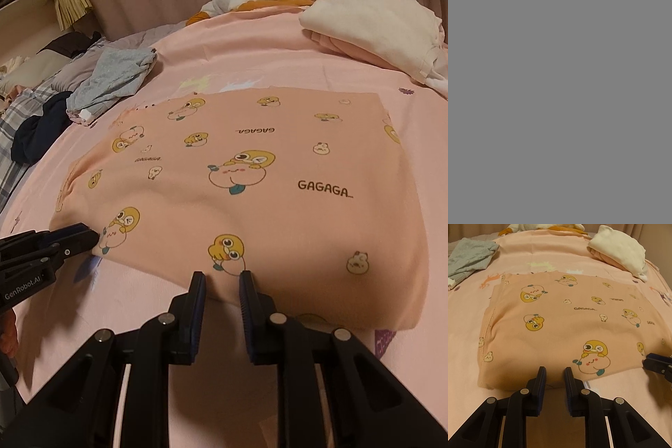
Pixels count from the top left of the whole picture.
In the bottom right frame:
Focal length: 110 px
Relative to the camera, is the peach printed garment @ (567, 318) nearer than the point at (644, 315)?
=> yes
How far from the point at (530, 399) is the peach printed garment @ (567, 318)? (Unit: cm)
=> 10.6
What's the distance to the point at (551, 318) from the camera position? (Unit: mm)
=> 143
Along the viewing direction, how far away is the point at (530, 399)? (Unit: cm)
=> 6.6
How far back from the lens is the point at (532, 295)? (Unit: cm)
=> 17.3
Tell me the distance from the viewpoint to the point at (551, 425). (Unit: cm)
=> 8.5
